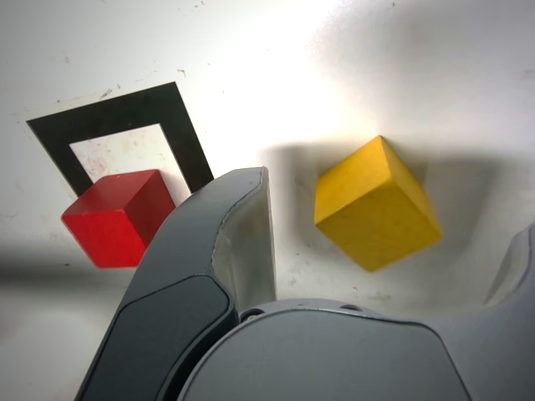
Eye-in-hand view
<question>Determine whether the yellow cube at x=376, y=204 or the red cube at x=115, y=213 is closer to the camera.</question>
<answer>The yellow cube.</answer>
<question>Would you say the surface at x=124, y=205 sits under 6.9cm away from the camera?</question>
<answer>No.</answer>
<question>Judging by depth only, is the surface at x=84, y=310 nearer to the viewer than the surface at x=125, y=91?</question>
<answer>No.</answer>
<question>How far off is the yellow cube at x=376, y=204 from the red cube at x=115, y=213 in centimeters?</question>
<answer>About 12.3cm.</answer>
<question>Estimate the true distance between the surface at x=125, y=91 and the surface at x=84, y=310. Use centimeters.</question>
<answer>About 22.1cm.</answer>
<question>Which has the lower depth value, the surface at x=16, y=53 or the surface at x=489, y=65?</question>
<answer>The surface at x=489, y=65.</answer>
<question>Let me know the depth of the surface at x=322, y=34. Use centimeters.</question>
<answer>About 13.8cm.</answer>
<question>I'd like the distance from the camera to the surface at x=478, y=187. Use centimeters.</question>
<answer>About 16.7cm.</answer>
